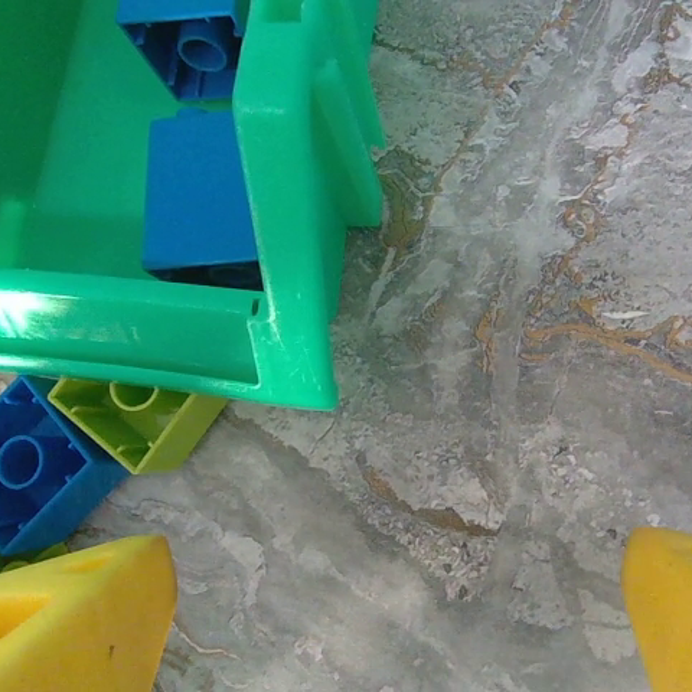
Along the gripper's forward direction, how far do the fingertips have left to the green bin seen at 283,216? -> 2.3 centimetres.
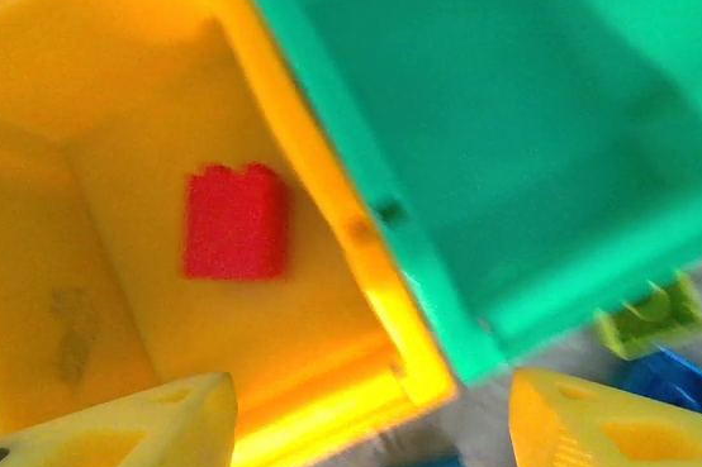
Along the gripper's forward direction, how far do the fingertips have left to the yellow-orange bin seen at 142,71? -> 14.2 centimetres.
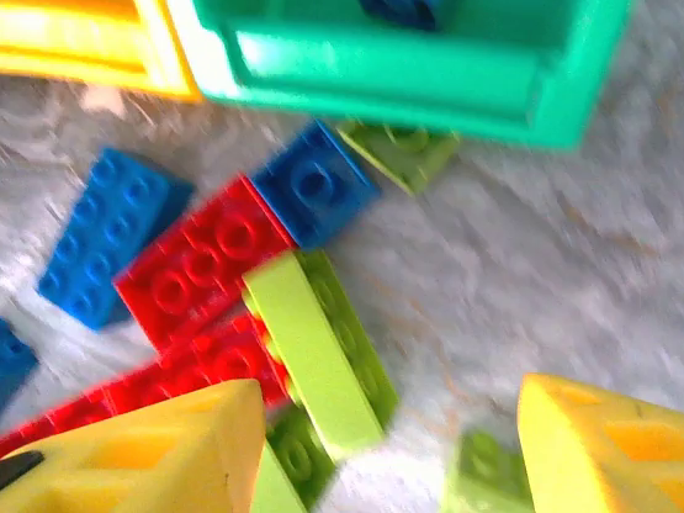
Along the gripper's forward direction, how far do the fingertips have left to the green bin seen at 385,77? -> 7.5 centimetres.
